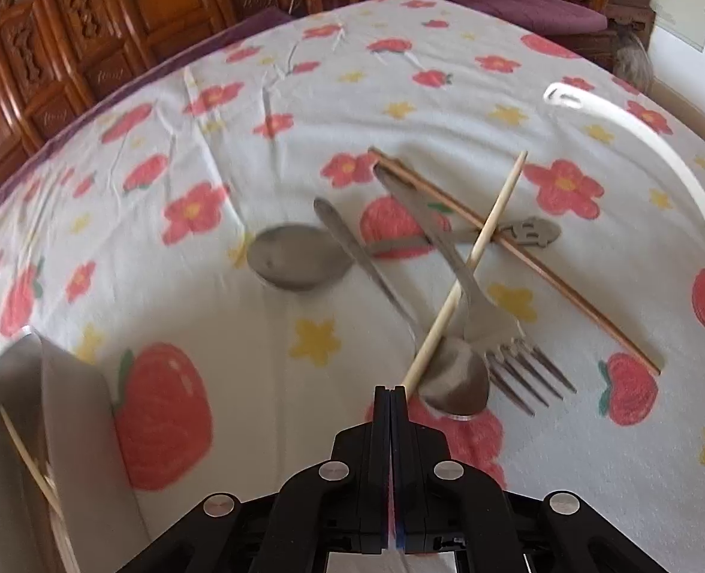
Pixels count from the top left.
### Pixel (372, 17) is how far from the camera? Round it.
about 41 cm

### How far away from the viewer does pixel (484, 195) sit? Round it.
about 20 cm

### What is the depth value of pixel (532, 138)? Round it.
about 22 cm

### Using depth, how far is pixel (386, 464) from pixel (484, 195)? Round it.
about 17 cm

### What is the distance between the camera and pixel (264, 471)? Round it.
about 14 cm

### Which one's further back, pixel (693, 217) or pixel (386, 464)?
pixel (693, 217)

